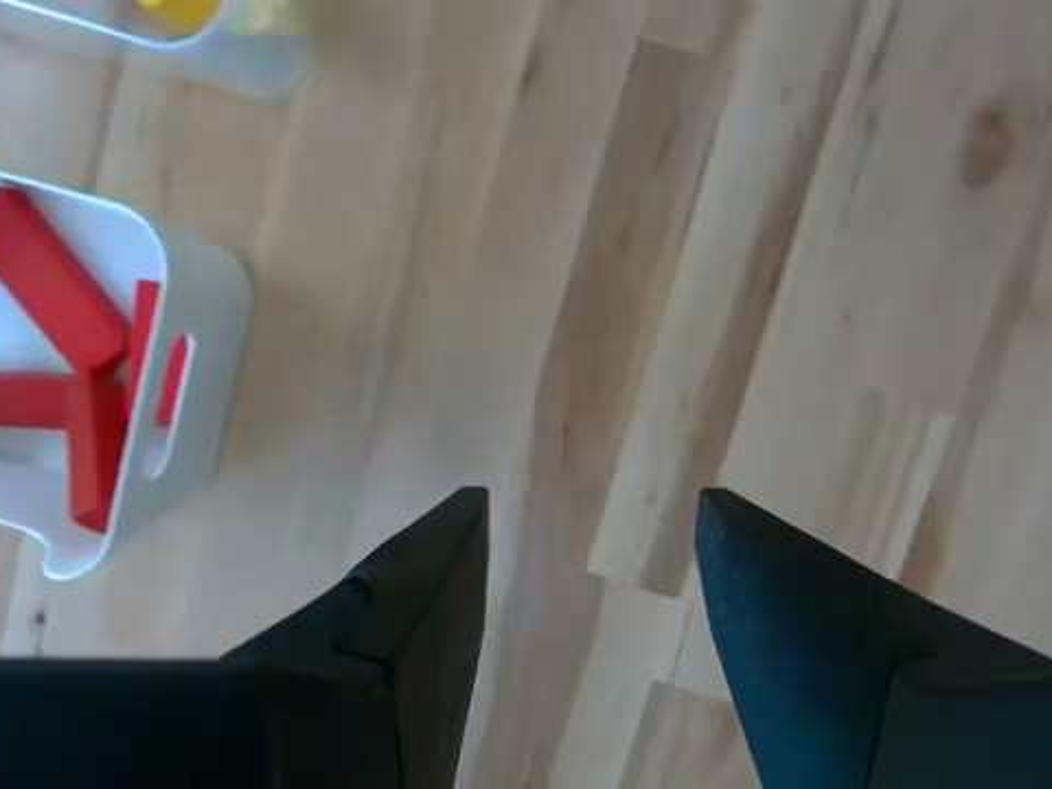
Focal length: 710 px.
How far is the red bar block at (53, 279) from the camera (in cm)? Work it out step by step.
Real span ≈ 3.1 cm
Endpoints: (22, 305), (78, 259)
Span in the image = sqrt((78 - 22)^2 + (305 - 259)^2) = 72 px
Distance from the camera = focal length * real span / span in the image = 710 * 3.1 / 72 = 30.6 cm
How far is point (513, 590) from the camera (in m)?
0.329
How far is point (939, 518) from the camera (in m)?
0.310
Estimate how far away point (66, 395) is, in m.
0.318
